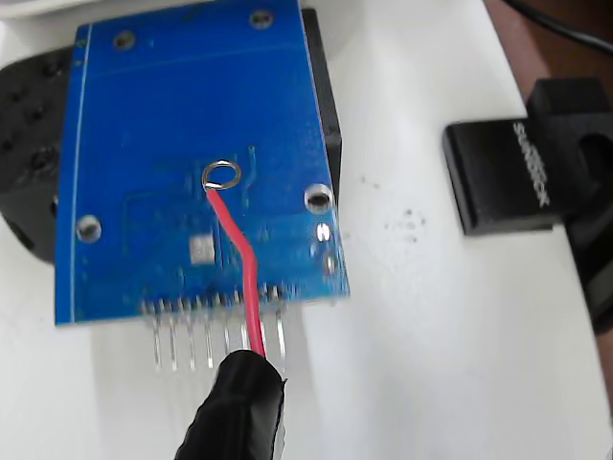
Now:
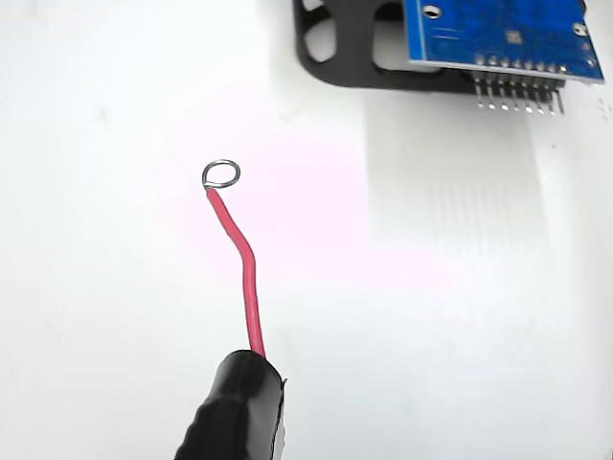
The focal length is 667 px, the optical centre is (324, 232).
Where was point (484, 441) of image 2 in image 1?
out of view
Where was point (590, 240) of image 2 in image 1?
[390, 446]
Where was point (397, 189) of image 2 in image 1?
[129, 410]
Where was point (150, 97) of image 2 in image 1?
out of view
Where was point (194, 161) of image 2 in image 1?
out of view
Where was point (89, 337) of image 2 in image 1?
out of view
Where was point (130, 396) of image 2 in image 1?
out of view
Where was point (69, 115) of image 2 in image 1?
out of view
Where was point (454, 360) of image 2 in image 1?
out of view
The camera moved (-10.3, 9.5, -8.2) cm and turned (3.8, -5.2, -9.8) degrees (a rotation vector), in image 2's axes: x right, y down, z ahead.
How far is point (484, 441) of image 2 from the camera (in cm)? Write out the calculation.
Match in image 1: out of view, so can't triangulate
Estimated depth ≈ 26.3 cm
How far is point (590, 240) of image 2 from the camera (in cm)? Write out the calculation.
Match in image 1: (390, 446)
Lens distortion: too large to triangulate
Estimated depth ≈ 30.6 cm
